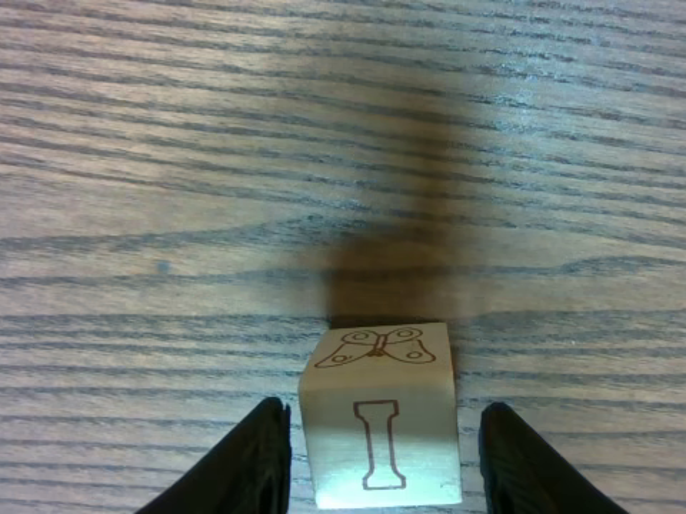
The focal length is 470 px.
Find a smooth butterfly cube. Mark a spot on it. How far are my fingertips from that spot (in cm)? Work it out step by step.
Where the fingertips would meet: pixel (394, 425), depth ≈ 9.5 cm
Smooth butterfly cube: pixel (376, 387), depth ≈ 8.6 cm
Forward = object depth − fingertip depth = 8.6 − 9.5 = -0.9 cm
Right of the fingertips ≈ -0.3 cm
Down from the fingertips ≈ -1.0 cm
Straight-line distance = √(forward² + right² + down²) = √((-0.9)² + (-0.3)² + (-1.0)²) = 1.4 cm
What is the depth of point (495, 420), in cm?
8.4
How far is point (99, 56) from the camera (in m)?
0.105
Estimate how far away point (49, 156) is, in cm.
11.1
